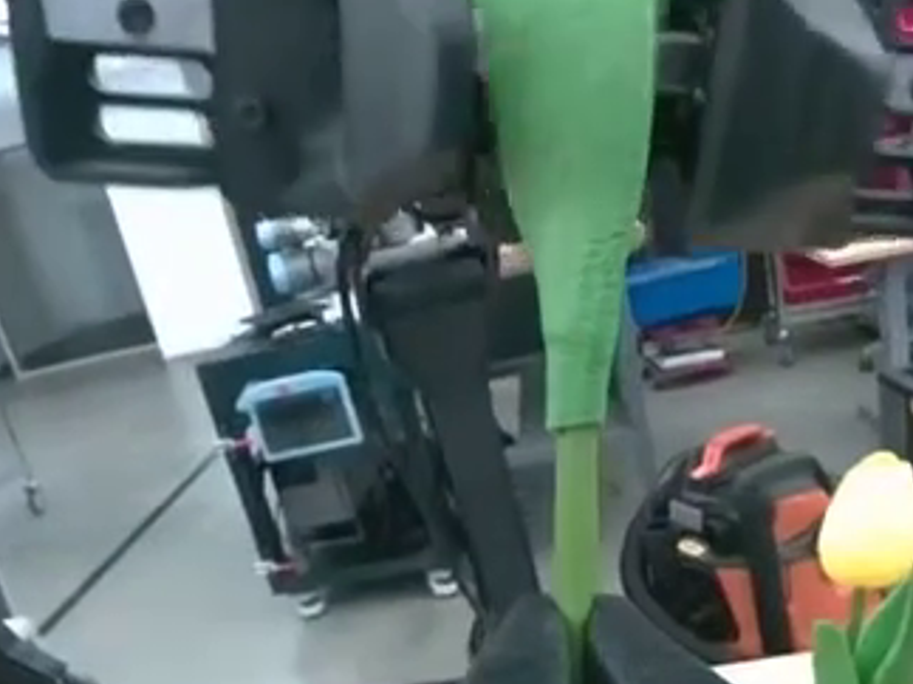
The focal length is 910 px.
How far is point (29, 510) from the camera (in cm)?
463.0
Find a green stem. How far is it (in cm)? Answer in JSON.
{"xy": [580, 442], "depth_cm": 10.0}
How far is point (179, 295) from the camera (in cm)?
477.9
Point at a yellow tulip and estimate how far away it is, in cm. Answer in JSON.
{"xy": [869, 541], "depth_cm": 31.6}
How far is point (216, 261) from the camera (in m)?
4.728
